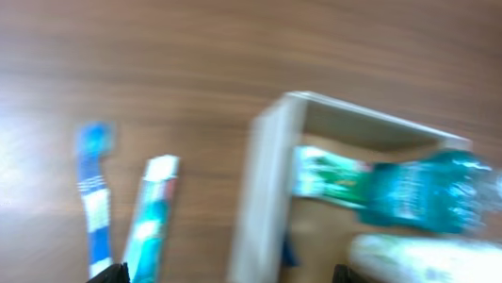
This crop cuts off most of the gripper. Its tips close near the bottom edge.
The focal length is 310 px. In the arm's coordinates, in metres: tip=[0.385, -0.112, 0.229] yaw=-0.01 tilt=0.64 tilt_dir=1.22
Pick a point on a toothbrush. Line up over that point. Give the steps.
Toothbrush: pixel (95, 202)
Spot straight below the gripper: (174, 232)
Offset right in the image ≈ -0.081 m
Offset up in the image ≈ 0.031 m
Image right, in the arm's axes = (cos(yaw), sin(yaw)) = (cos(-0.01), sin(-0.01)) = (1.000, -0.010)
Image up, in the arm's axes = (-sin(yaw), cos(yaw)) = (0.010, 1.000)
Move = offset right × image right + offset up × image up = -0.081 × (1.000, -0.010) + 0.031 × (0.010, 1.000) = (-0.081, 0.032) m
Target = tip + move = (0.385, -0.112) + (-0.081, 0.032) = (0.304, -0.080) m
Distance to move = √((-0.081)² + 0.032²) = 0.087 m
Lined up before the move (within 0.02 m)? 0.087 ≥ 0.02, so no
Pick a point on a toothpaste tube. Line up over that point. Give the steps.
Toothpaste tube: pixel (152, 226)
Spot straight below the gripper: (174, 232)
Offset right in the image ≈ -0.024 m
Offset up in the image ≈ 0.007 m
Image right, in the arm's axes = (cos(yaw), sin(yaw)) = (cos(-0.01), sin(-0.01)) = (1.000, -0.010)
Image up, in the arm's axes = (-sin(yaw), cos(yaw)) = (0.010, 1.000)
Move = offset right × image right + offset up × image up = -0.024 × (1.000, -0.010) + 0.007 × (0.010, 1.000) = (-0.024, 0.007) m
Target = tip + move = (0.385, -0.112) + (-0.024, 0.007) = (0.361, -0.105) m
Distance to move = √((-0.024)² + 0.007²) = 0.025 m
Lined up before the move (within 0.02 m)? 0.025 ≥ 0.02, so no
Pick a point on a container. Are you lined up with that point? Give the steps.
Container: pixel (260, 208)
Spot straight below the gripper: (174, 232)
Offset right in the image ≈ 0.070 m
Offset up in the image ≈ 0.027 m
Image right, in the arm's axes = (cos(yaw), sin(yaw)) = (cos(-0.01), sin(-0.01)) = (1.000, -0.010)
Image up, in the arm's axes = (-sin(yaw), cos(yaw)) = (0.010, 1.000)
Move = offset right × image right + offset up × image up = 0.070 × (1.000, -0.010) + 0.027 × (0.010, 1.000) = (0.070, 0.026) m
Target = tip + move = (0.385, -0.112) + (0.070, 0.026) = (0.455, -0.086) m
Distance to move = √(0.070² + 0.026²) = 0.075 m
Lined up (within 0.02 m)? 0.075 ≥ 0.02, so no
